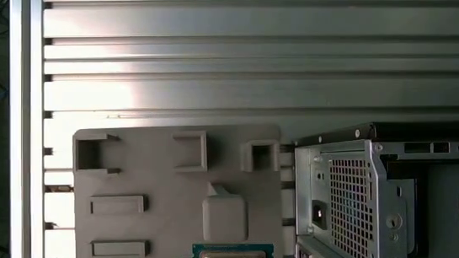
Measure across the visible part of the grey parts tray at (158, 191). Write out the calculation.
Real size ≈ 21.6 cm
Opposite edges: (76, 218), (280, 213)
Apparent size = √((280 − 76)² + (218 − 213)²) = 204 px
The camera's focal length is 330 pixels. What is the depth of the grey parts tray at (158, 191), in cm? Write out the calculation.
Distance = focal length × real size / apparent size = 330 × 21.6 / 204 = 34.9 cm
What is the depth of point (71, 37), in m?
0.36
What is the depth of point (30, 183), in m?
0.36
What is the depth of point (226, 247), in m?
0.15
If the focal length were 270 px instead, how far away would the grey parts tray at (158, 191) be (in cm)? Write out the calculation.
Distance = focal length × real size / apparent size = 270 × 21.6 / 204 = 28.6 cm
